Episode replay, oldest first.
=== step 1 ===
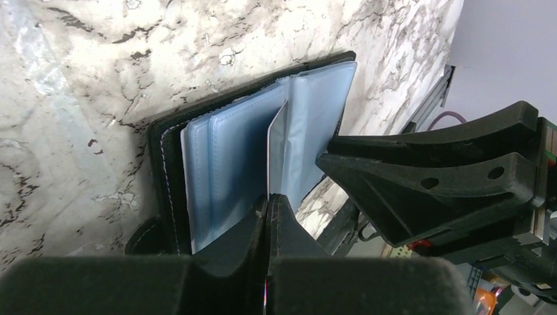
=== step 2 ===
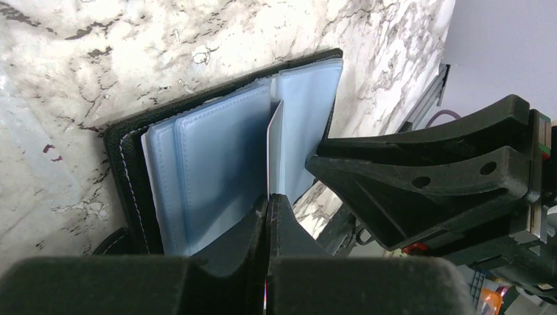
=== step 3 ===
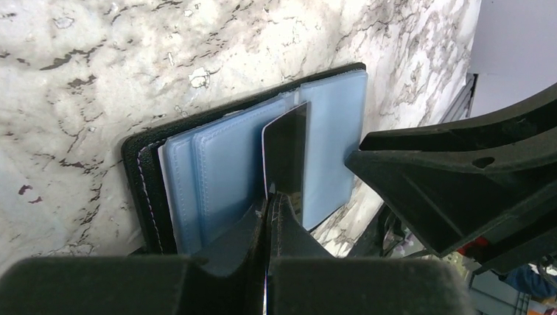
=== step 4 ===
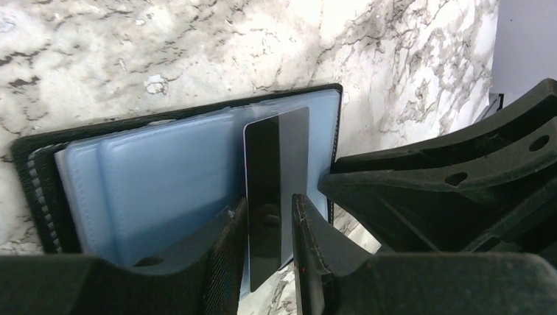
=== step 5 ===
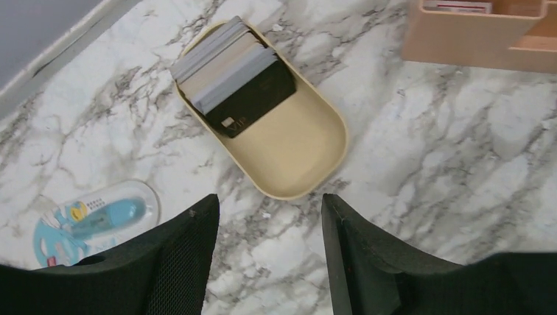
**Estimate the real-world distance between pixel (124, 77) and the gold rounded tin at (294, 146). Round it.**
23cm

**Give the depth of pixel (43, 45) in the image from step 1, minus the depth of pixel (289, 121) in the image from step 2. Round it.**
-9cm

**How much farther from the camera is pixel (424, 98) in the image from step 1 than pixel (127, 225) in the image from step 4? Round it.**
40cm

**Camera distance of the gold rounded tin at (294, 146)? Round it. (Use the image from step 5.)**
33cm

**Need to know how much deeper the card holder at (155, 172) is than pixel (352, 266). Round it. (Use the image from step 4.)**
5cm

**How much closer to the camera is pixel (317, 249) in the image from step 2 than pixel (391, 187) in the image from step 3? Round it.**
11cm

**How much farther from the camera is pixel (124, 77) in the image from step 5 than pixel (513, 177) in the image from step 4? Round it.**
27cm

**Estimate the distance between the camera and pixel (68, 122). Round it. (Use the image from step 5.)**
40cm

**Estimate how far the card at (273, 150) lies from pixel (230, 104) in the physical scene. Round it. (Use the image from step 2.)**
3cm

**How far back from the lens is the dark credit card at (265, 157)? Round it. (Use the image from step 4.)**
15cm

